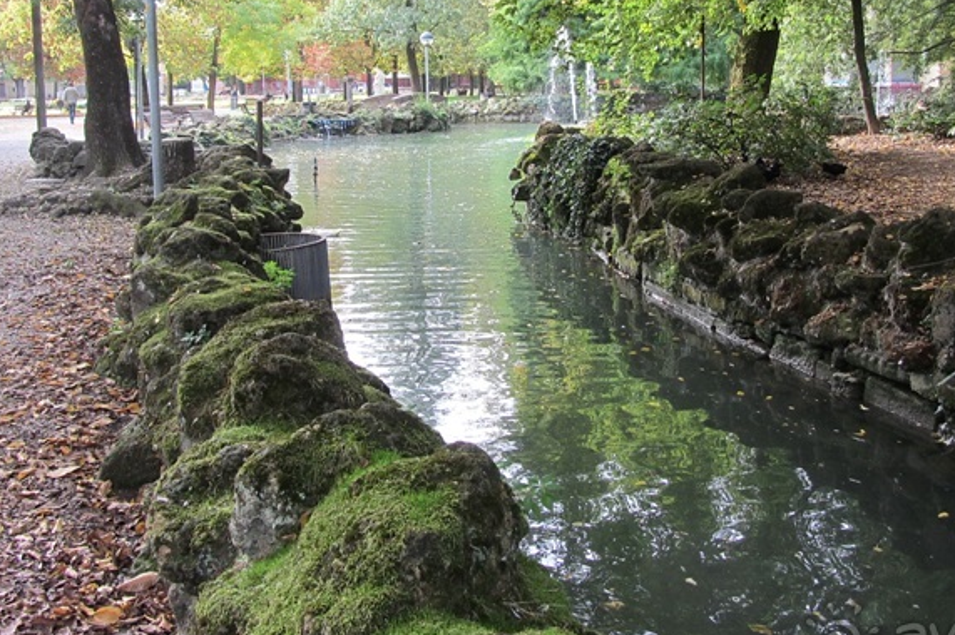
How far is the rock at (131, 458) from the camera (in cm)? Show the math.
Edges: (135, 417), (135, 490)
Real span ≈ 34.6 cm
Apparent span = 490 - 417 = 73 px
Focal length ≈ 1020 px
Distance from the camera = focal length × real span / apparent span = 1020 × 34.6 / 73 = 483.5 cm
